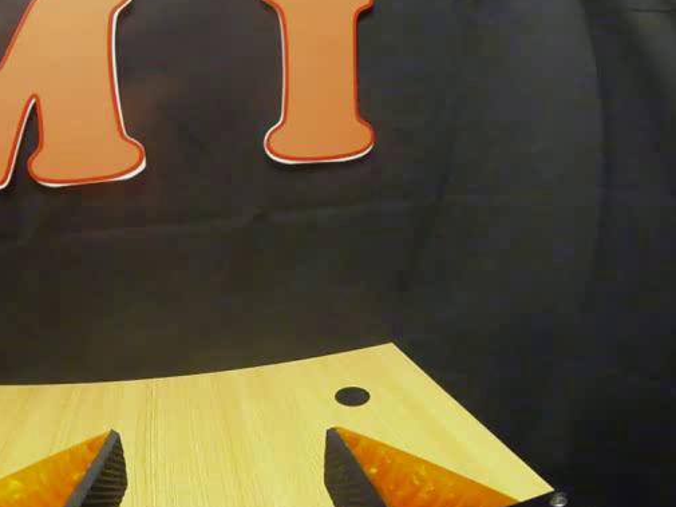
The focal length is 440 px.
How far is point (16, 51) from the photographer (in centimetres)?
36.1

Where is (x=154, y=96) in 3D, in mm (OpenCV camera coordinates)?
(-218, -226, 468)

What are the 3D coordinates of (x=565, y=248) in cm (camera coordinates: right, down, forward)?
(40.1, -0.9, 66.7)

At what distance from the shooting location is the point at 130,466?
431 mm

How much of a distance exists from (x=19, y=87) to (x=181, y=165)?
24.8 cm

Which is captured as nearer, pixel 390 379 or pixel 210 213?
pixel 210 213

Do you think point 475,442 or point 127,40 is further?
point 475,442

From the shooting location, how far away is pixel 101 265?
52.2 centimetres

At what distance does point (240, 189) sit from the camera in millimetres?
565

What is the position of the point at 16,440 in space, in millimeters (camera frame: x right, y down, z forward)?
(-429, 316, 425)

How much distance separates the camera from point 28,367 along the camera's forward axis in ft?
1.751

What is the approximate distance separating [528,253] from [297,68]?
505 millimetres

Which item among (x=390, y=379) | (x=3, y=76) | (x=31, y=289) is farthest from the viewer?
(x=390, y=379)

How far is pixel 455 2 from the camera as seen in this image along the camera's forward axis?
1.971 feet

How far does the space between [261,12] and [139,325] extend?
54.3 centimetres

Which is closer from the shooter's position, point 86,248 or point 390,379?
point 86,248

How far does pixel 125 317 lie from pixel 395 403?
16.84 inches

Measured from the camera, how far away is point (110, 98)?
44.2cm

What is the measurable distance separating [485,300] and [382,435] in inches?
13.81

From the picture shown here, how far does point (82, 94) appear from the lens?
16.68 inches

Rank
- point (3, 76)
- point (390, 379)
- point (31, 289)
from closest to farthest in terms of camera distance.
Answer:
point (3, 76) → point (31, 289) → point (390, 379)

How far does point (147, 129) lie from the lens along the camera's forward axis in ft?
1.574

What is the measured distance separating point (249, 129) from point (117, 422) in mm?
509
